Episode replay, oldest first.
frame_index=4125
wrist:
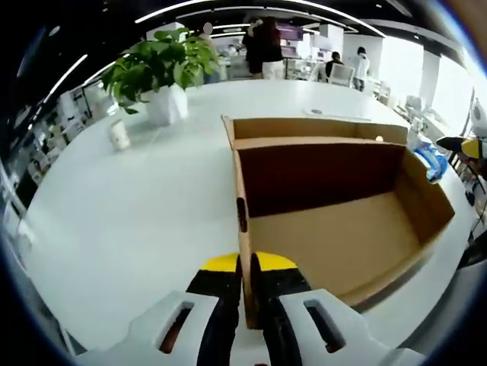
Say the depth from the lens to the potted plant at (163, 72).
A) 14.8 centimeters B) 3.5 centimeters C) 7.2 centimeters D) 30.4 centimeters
D) 30.4 centimeters
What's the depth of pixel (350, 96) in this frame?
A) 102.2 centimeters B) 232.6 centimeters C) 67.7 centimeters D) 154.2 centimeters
C) 67.7 centimeters
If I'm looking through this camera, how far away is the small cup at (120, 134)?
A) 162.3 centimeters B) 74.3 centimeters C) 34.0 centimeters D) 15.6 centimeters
C) 34.0 centimeters
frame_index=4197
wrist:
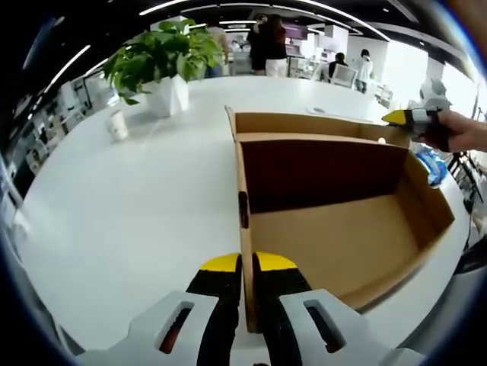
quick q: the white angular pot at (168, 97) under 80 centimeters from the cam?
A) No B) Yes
B) Yes
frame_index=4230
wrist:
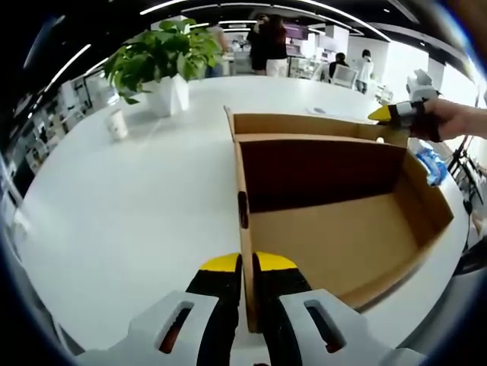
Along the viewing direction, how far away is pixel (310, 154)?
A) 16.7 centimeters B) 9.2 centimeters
A) 16.7 centimeters
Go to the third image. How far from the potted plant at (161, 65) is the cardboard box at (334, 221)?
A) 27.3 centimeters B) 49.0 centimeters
B) 49.0 centimeters
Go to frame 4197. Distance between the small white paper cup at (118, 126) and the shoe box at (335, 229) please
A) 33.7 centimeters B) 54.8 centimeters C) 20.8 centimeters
B) 54.8 centimeters
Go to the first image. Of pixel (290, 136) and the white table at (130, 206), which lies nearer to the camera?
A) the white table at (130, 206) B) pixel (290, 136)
A) the white table at (130, 206)
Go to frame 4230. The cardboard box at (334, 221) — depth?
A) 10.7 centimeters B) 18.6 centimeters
B) 18.6 centimeters
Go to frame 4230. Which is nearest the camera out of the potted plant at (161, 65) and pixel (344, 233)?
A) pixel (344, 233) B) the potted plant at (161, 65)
A) pixel (344, 233)
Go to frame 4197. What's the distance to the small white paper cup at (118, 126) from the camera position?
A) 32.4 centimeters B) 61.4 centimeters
A) 32.4 centimeters
